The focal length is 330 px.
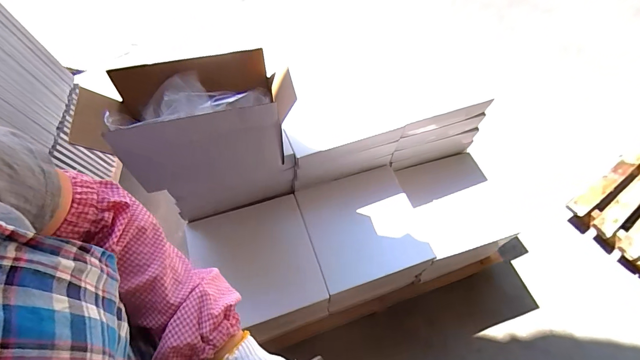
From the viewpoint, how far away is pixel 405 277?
1.080 metres

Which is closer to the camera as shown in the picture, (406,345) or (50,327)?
(50,327)

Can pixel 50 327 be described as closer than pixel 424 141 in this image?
Yes

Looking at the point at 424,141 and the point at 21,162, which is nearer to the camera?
the point at 21,162

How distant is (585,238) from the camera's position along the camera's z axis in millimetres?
1486

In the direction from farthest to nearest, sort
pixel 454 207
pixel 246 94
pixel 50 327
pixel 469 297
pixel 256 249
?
pixel 469 297, pixel 454 207, pixel 256 249, pixel 246 94, pixel 50 327

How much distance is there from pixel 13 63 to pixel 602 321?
2121 mm

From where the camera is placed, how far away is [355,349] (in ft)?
3.976

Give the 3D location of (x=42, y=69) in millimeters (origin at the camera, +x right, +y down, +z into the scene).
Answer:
(-773, -306, 928)

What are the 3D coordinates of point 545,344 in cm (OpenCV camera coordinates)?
(78.0, 57.0, 115.3)

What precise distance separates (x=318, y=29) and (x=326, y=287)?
60.0cm

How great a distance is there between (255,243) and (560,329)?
1132 mm

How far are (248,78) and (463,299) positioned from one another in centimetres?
124.5

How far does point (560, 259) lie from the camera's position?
4.736 ft

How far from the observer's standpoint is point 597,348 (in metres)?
1.142

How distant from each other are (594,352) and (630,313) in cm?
37.8

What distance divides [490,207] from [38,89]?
136.8 cm

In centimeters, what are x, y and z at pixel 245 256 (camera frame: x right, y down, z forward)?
(-20.3, 20.8, 90.9)

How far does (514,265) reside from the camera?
1.358m

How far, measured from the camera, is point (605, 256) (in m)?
1.444

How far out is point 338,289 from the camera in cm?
85.1

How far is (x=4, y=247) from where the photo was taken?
16.3 cm

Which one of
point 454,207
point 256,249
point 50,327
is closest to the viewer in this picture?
point 50,327
